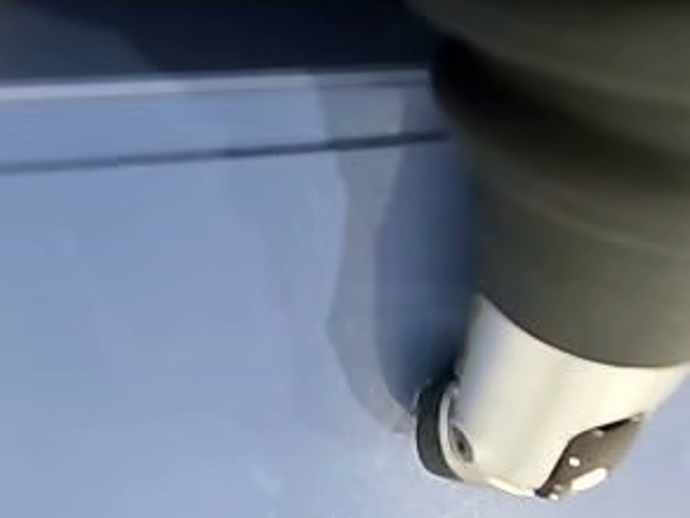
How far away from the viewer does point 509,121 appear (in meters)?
0.071

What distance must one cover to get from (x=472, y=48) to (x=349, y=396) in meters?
0.050

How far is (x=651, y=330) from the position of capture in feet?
0.259

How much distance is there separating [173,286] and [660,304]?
5.3 centimetres

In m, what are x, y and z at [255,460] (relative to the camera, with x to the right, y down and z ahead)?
(-0.013, 0.030, 0.106)

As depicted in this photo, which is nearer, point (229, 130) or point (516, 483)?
point (229, 130)

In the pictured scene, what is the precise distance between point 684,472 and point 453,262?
0.263 ft

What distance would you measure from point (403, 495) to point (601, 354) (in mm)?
49

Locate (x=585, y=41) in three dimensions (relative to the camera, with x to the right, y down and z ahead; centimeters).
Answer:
(1.9, -1.7, 6.2)

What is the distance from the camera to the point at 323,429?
106 mm

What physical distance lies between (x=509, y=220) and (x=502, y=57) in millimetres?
17

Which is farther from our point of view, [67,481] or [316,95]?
[67,481]

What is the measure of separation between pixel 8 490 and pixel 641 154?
8.9cm

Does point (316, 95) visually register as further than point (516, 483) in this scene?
No

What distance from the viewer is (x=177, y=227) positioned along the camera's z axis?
8.3cm

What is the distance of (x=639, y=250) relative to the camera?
72 millimetres

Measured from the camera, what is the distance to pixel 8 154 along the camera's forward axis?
0.075 m

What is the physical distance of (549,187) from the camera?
2.80 inches

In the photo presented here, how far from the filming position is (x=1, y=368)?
0.288 ft

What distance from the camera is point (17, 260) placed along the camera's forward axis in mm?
81

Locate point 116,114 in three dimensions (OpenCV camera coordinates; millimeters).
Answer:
(-23, -15, 75)
